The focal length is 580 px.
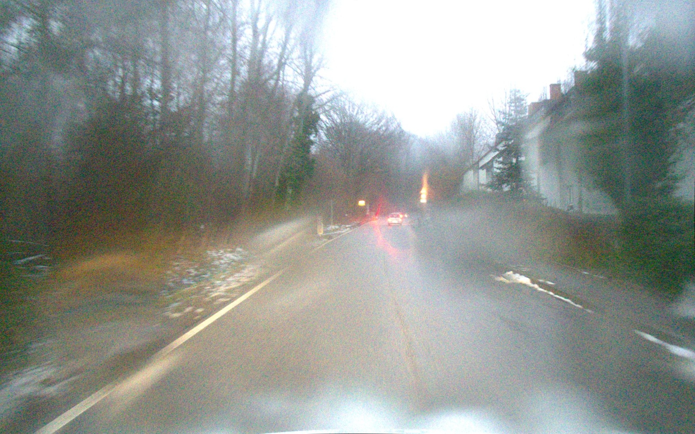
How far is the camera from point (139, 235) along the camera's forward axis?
57.2 feet

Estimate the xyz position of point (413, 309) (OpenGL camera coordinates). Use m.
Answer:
(0.97, -1.47, -9.35)

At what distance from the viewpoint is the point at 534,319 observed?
28.1ft

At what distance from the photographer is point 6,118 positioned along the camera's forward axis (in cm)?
877

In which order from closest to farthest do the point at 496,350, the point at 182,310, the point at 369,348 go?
the point at 496,350, the point at 369,348, the point at 182,310

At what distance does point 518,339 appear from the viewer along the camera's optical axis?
7.27m

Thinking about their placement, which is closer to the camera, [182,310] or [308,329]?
[308,329]

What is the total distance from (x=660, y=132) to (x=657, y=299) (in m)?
6.51

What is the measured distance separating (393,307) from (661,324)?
3893 millimetres

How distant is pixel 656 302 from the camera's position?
9346 millimetres

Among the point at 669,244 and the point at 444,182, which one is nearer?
the point at 669,244

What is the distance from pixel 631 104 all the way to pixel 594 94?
8.30 feet

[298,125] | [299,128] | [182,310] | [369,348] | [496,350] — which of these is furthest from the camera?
[298,125]

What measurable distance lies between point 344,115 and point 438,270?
982 inches

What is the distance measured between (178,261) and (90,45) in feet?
31.2

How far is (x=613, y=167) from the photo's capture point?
15.1 metres

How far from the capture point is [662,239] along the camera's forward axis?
1030 cm

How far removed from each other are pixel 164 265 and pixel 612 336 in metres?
12.5

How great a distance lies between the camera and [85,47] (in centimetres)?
940

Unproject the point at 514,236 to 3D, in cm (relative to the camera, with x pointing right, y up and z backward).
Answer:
(598, -81, -2160)

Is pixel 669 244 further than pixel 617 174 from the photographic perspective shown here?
No

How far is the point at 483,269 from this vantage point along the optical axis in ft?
52.0

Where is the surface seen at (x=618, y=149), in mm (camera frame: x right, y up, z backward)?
(6727, 1542, -14817)
